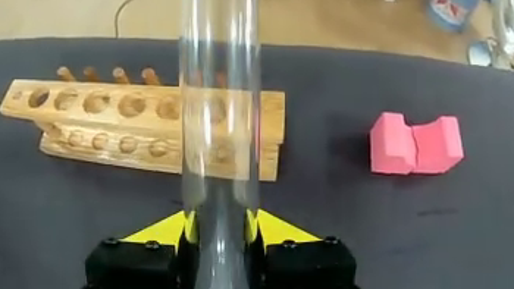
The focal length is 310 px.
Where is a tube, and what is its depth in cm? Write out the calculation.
Position in the image: (218, 66)
Edge pixels: (182, 159), (257, 159)
Apparent span = 257 - 182 = 75 px
Physical span ≈ 2.4 cm
Depth = focal length × physical span / apparent span = 310 × 2.4 / 75 = 9.9 cm
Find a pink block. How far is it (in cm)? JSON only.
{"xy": [391, 140], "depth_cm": 23.2}
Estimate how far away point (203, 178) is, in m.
0.095
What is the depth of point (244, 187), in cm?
9.6
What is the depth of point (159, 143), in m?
0.270
